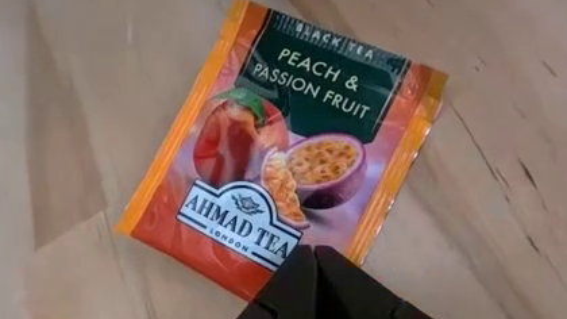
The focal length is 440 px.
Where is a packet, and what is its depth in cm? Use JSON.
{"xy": [299, 133], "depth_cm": 10.7}
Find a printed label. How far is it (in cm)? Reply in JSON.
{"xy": [230, 212], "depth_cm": 10.7}
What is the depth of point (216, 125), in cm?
11.3
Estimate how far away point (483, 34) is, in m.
0.105
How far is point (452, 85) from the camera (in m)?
0.102
